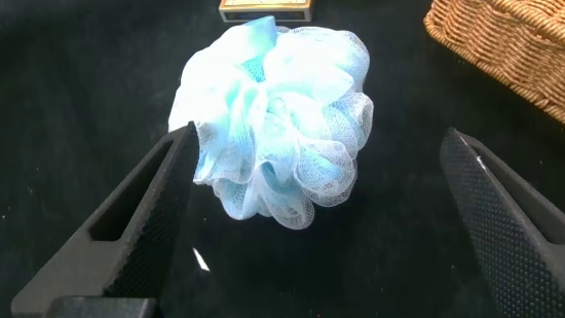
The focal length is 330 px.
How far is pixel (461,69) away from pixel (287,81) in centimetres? 17.8 centimeters
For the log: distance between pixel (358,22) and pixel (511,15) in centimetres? 13.6 centimeters
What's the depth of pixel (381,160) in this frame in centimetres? 26.0 centimeters
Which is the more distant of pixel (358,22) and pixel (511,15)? pixel (358,22)
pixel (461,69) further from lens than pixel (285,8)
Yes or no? no
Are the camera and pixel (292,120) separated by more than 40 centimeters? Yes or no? no
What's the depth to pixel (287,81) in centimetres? 19.1 centimeters
